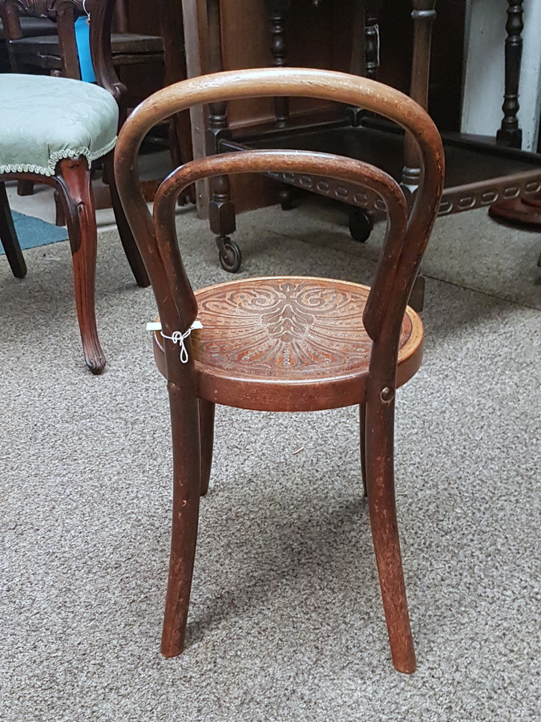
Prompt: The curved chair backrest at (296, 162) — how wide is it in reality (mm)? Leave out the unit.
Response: 296

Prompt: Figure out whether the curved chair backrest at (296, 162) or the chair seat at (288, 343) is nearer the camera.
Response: curved chair backrest

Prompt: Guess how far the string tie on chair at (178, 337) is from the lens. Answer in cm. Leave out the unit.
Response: 112.0

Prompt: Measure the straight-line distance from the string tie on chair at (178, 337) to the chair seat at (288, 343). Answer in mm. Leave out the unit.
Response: 142

